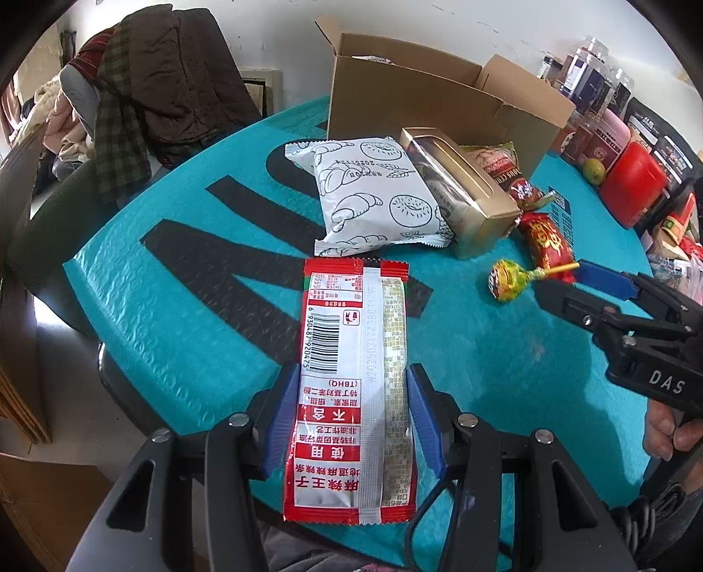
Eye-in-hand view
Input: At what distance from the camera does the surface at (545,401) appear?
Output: 13.1 cm
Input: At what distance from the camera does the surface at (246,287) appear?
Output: 13.9 cm
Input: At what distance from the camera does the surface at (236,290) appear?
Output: 13.6 cm
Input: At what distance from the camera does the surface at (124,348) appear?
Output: 10.3 cm
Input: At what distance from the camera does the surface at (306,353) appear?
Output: 11.8 cm
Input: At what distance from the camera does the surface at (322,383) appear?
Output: 11.2 cm
